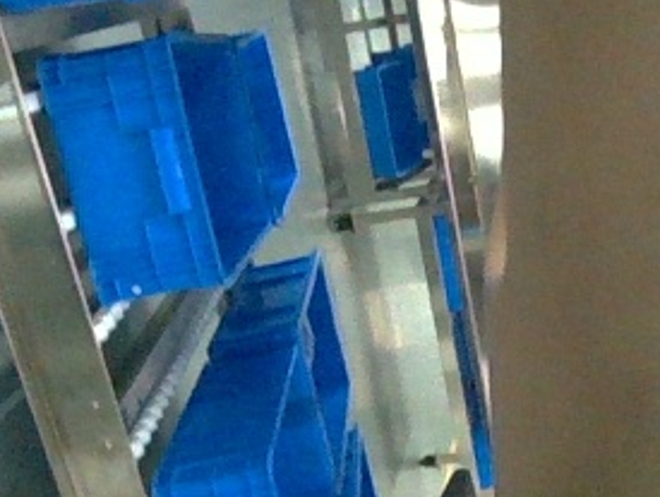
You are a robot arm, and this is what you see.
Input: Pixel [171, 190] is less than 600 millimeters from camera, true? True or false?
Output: false
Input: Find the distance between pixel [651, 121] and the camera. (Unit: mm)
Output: 58 millimeters
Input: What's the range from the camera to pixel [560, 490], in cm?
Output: 6.7 centimeters
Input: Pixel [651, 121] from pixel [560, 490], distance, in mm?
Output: 27 millimeters
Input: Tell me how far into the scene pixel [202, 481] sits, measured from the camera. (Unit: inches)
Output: 49.9 inches
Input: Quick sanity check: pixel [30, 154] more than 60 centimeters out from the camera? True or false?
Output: true
